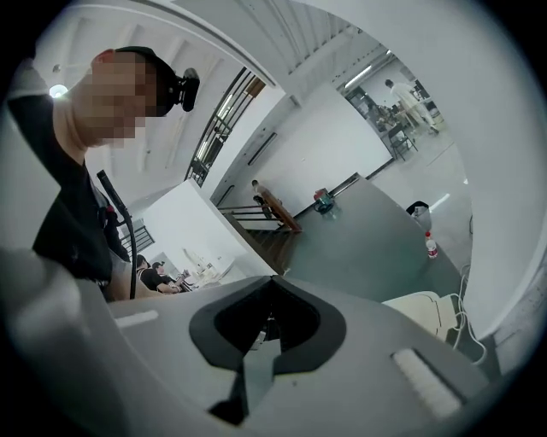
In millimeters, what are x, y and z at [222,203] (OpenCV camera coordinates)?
(-2152, -476, 5205)

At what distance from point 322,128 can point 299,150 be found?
89.9 centimetres

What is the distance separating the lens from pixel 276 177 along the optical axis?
4053 mm

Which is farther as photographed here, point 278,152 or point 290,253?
point 278,152

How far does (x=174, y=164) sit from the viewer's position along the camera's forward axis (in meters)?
6.039

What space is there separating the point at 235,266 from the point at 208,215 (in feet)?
2.844

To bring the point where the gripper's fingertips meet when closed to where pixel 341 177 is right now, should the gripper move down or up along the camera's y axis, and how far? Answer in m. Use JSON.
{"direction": "up", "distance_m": 1.109}

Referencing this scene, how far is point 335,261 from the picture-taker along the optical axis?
4.605 ft

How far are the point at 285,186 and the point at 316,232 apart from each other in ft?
6.939

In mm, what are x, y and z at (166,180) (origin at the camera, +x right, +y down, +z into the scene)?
(-5791, -1852, 5654)

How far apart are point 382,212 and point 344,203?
120.0 cm

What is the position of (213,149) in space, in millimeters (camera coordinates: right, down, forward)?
(-1840, -1980, 3474)

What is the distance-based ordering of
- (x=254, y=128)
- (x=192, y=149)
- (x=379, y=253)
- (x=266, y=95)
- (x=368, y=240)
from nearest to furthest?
(x=379, y=253) < (x=368, y=240) < (x=266, y=95) < (x=254, y=128) < (x=192, y=149)

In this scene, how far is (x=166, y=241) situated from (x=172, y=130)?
5.179 m

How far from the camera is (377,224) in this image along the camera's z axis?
4.247ft

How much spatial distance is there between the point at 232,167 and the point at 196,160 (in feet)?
5.135

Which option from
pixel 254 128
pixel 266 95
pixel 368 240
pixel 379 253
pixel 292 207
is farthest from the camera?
pixel 292 207

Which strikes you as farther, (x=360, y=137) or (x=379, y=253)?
(x=360, y=137)

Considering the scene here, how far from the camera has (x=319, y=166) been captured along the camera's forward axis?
3.481m

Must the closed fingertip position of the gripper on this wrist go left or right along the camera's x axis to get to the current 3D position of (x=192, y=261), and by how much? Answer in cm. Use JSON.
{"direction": "left", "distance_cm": 203.7}

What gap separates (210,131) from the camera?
323.9 centimetres

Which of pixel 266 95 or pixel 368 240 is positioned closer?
pixel 368 240

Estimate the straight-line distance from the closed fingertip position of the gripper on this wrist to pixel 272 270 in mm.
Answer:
2025

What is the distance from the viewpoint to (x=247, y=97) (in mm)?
2607

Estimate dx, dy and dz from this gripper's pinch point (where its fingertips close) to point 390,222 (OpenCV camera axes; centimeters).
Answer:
(127.1, 2.9, 101.8)

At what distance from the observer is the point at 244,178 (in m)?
4.454

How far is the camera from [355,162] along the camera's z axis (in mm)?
3067
